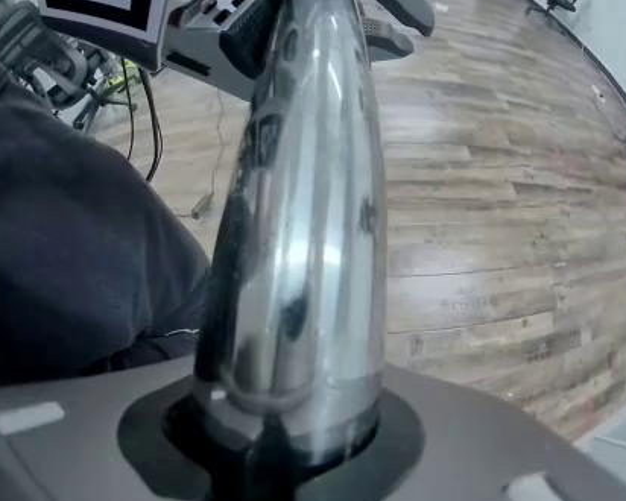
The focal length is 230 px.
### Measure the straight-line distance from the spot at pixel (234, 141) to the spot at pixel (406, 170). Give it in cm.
I'd say 79.0 cm.

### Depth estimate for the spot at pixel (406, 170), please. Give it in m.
I'd estimate 0.932 m.

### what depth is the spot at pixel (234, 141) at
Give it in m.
Estimated at 0.989 m.

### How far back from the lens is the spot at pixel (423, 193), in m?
Around 0.903 m.

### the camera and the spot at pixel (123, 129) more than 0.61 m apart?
yes

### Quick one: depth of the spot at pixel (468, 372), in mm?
725 mm.

